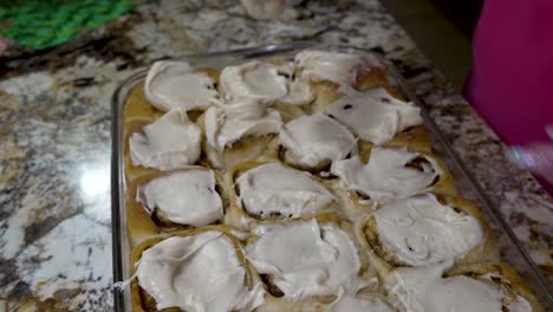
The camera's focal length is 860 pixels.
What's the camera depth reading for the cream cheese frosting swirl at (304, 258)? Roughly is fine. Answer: around 495 mm
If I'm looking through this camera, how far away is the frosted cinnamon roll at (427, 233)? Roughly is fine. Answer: around 509 mm
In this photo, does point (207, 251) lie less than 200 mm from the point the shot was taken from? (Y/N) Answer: N
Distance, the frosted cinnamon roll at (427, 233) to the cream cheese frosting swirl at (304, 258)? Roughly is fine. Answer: around 76 mm
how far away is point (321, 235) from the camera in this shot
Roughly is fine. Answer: around 506 mm
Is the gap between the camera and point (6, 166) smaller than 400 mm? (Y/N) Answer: N
